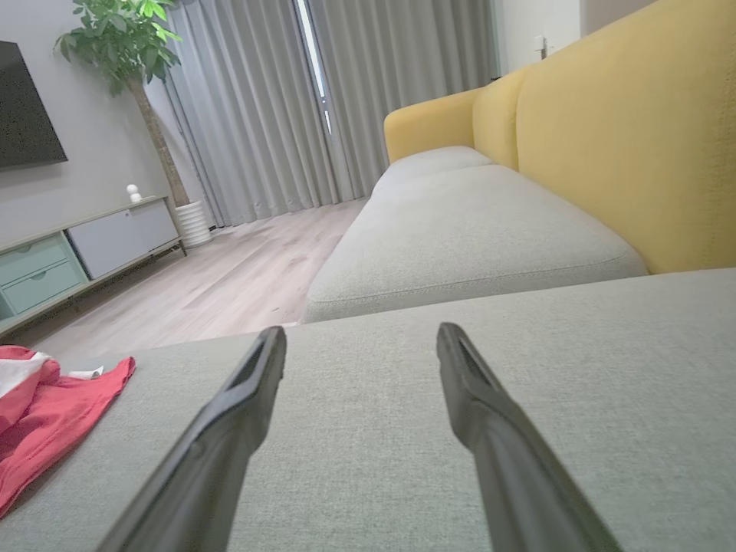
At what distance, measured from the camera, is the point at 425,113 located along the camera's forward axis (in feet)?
8.556

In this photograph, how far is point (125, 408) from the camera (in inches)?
14.14

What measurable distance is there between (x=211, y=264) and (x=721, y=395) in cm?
263.6

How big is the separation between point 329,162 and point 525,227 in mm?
3184

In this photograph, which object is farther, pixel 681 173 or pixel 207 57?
pixel 207 57

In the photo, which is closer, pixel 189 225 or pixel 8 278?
pixel 8 278

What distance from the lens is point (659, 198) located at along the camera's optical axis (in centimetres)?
55.9

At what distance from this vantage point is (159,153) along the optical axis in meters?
3.074

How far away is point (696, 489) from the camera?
18.5 cm

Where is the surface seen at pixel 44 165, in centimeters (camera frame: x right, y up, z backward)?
(-201.4, 69.0, -230.3)

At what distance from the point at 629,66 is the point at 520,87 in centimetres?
90.5

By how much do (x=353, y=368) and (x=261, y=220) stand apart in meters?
3.677

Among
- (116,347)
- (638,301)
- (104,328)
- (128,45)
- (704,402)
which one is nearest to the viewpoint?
(704,402)

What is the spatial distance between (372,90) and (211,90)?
4.847 ft

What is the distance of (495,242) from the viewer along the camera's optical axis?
0.646 metres

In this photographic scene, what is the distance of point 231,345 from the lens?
46.3 cm

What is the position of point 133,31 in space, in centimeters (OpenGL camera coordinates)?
(-169.1, 176.0, -274.8)

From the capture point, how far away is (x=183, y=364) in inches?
17.00

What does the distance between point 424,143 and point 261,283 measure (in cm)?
151.6

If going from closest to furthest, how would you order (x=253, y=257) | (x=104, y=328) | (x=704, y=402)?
1. (x=704, y=402)
2. (x=104, y=328)
3. (x=253, y=257)

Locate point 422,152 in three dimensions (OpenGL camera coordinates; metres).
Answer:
(0.370, 0.838, -2.662)

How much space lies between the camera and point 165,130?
347.0cm

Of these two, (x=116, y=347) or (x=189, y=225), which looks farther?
(x=189, y=225)
